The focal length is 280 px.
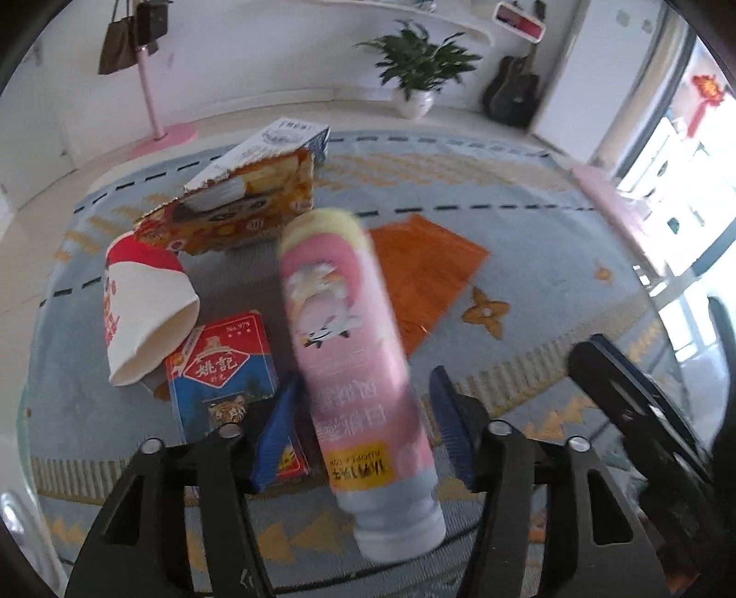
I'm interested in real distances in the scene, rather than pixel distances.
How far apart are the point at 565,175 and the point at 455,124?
1.189 m

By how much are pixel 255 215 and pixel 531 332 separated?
0.659 ft

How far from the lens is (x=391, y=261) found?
19.2 centimetres

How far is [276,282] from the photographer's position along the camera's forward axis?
176 millimetres

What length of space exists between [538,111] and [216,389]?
6.976 ft

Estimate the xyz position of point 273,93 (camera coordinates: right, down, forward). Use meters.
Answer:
(-0.475, -1.061, 1.074)

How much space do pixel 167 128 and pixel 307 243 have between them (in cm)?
149.1

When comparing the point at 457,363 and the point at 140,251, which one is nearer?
the point at 140,251

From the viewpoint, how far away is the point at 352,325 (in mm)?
117

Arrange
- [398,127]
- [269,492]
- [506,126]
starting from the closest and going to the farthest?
[269,492] < [398,127] < [506,126]

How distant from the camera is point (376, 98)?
4.123 feet

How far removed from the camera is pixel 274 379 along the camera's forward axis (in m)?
0.128

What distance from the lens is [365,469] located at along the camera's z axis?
0.314 ft

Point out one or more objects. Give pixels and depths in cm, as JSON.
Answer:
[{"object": "pink bottle", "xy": [353, 359], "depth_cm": 11.2}, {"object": "card pack", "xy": [225, 372], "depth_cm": 12.5}, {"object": "orange wrapper", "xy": [427, 266], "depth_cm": 19.5}, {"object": "patterned rug", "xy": [529, 193], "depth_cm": 28.3}, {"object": "paper cup", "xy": [143, 303], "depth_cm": 10.5}, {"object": "snack box", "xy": [239, 215], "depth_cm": 13.6}]

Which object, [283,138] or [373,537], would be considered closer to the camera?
[373,537]

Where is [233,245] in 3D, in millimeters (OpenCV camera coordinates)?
(-88, -39, 168)

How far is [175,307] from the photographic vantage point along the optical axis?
0.106m

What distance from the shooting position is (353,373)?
0.361ft
